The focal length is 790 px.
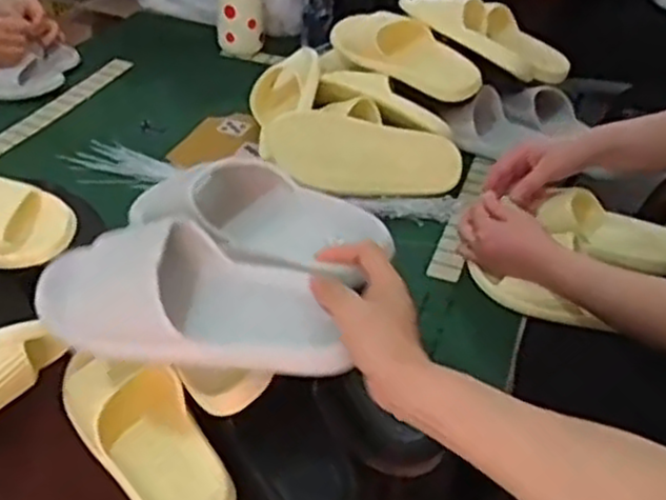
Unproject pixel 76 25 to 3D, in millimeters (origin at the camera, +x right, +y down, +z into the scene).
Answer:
(-508, -441, 1583)

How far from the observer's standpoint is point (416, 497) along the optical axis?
1.173m

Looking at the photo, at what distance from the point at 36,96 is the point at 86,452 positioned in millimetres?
809

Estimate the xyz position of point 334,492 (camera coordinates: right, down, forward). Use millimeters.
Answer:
(1, 212, 684)

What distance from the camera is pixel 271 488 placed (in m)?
0.683

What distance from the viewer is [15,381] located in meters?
0.704

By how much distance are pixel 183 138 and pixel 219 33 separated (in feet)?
1.248

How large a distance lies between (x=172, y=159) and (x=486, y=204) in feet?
1.605

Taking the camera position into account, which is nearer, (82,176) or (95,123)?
(82,176)

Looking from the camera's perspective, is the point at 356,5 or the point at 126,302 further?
the point at 356,5

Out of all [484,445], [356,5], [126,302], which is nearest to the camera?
[484,445]

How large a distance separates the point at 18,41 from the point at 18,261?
66.8cm

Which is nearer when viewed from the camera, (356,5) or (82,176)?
(82,176)

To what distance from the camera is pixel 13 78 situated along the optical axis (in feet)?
4.307

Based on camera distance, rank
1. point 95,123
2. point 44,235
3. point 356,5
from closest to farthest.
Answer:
point 44,235 → point 95,123 → point 356,5

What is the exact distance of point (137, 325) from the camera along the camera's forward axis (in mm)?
587

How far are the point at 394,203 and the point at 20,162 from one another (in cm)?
56.0

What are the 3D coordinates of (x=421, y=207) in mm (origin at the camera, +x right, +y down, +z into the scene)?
(121, -57, 1100)

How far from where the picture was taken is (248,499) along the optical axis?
679 mm

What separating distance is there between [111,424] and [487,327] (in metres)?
0.444

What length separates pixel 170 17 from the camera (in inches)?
66.77

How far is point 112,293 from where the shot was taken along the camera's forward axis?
1.997 ft

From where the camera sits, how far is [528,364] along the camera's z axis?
93.1cm
